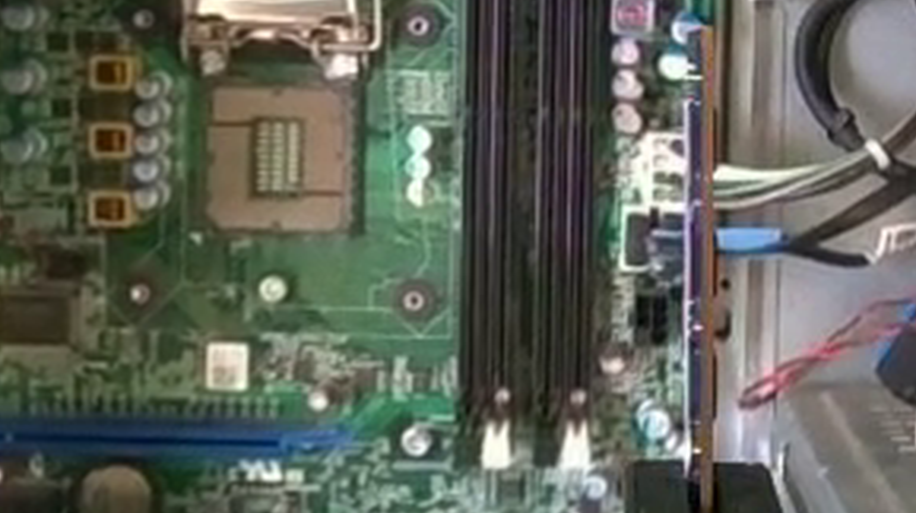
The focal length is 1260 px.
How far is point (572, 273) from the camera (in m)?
0.337
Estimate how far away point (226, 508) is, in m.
0.346
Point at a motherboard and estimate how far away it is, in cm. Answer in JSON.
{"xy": [264, 337], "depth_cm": 34.4}
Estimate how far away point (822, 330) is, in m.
0.357
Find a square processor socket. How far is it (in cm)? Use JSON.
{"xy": [277, 140], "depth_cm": 34.1}
